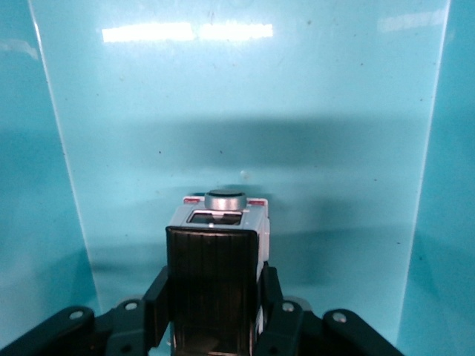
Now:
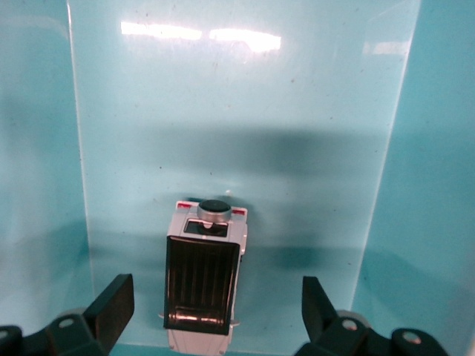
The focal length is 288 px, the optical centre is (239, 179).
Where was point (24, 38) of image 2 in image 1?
out of view
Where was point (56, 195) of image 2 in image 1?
[36, 197]
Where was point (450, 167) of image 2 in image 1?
out of view
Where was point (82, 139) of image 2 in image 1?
[62, 129]
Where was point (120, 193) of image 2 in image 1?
[116, 189]
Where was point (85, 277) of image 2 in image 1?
[89, 292]
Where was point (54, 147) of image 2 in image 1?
[26, 139]
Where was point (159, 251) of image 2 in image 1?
hidden
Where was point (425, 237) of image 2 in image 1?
out of view
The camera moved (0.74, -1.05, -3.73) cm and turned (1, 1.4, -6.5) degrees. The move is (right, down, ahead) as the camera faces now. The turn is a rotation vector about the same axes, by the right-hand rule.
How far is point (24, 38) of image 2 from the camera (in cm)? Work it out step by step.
In image 1: out of view, so can't triangulate
Estimated depth: about 15.1 cm
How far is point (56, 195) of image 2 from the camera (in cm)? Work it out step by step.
In image 1: (36, 197)
Lens distortion: small
Corrected for the turn = (36, 197) rotated by (-1, -1.4, 6.5) degrees = (24, 178)
Parallax in x = 24 - 56 = -32 px
Pixels from centre = 24 - 239 = -215 px
Depth = (focal length * move right - pixels from centre * move ahead) / parallax = (288 * 0.74 - (-215) * (-3.73)) / (-32) = (213.12 - 801.95) / (-32) = -588.83 / (-32) = 18.4 cm
